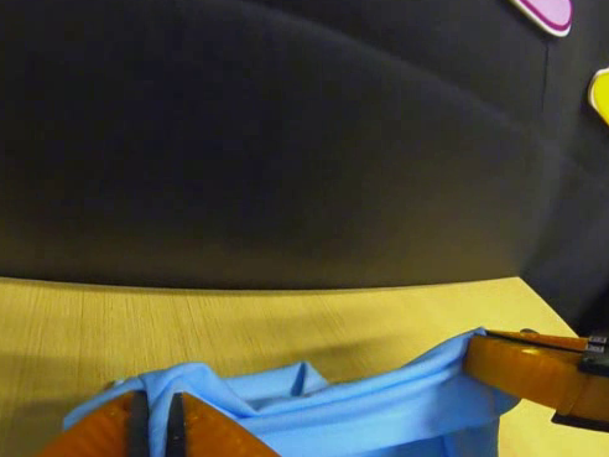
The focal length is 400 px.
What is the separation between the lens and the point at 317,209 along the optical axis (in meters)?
0.26

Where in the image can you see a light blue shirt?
(374,445)

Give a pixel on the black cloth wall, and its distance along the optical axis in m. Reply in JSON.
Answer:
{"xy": [140, 135], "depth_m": 0.171}

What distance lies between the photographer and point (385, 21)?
175 millimetres

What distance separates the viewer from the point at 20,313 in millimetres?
211

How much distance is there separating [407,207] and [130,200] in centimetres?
19.5

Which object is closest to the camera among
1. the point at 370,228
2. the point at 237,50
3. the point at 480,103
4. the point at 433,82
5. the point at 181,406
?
the point at 181,406

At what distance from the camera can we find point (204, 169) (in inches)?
7.92

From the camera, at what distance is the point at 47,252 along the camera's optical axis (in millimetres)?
205

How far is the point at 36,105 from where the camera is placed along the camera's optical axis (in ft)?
0.45

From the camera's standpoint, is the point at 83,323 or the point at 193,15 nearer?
the point at 193,15

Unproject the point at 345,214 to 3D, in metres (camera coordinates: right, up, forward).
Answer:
(0.029, 0.010, 0.272)

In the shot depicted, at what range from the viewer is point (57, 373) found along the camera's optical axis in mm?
189

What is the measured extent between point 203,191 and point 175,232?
0.04 meters

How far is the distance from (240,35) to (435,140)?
0.497 feet

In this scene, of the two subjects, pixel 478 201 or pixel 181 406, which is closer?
pixel 181 406

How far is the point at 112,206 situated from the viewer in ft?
0.65

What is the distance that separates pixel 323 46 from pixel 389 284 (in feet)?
0.89

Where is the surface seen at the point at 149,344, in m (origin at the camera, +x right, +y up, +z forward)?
(-0.097, -0.088, 0.239)
